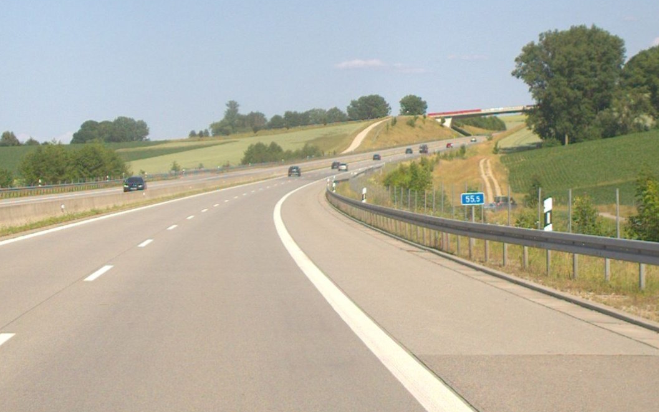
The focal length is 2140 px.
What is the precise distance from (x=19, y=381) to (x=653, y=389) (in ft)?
16.1

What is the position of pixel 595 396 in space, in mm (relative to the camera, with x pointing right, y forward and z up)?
(1967, 15931, -1397)

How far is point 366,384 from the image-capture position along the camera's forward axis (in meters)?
16.8

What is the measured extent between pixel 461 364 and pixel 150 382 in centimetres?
334

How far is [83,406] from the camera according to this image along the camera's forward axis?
14828 mm

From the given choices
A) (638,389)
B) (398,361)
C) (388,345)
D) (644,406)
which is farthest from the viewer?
(388,345)

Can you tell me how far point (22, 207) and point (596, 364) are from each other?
47315 millimetres

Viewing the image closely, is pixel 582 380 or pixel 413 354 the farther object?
pixel 413 354

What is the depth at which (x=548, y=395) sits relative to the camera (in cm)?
1592

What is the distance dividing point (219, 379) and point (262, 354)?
241cm

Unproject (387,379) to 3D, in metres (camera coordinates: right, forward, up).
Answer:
(0.47, 17.20, -1.38)

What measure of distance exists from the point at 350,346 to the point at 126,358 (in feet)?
8.02

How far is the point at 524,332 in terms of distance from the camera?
22.9 m

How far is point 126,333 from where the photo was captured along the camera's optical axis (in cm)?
2201

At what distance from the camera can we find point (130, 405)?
14.9 meters

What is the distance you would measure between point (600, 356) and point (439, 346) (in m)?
1.66

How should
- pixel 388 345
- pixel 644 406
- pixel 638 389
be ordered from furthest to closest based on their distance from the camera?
1. pixel 388 345
2. pixel 638 389
3. pixel 644 406

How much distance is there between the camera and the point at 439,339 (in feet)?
70.4

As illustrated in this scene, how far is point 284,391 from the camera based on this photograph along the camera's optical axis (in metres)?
16.1

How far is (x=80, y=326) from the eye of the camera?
23.0m

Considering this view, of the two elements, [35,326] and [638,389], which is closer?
[638,389]

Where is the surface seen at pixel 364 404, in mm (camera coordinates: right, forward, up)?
(247, 15246, -1400)
